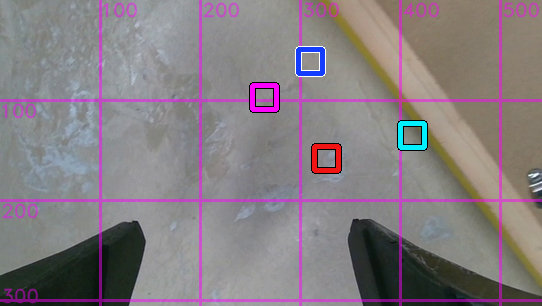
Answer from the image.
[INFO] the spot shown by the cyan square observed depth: 19.1 cm
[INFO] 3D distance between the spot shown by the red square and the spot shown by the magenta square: 4.6 cm
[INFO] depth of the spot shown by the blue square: 18.3 cm
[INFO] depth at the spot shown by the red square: 19.5 cm
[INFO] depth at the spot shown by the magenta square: 18.8 cm
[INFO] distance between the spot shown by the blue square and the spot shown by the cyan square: 6.5 cm
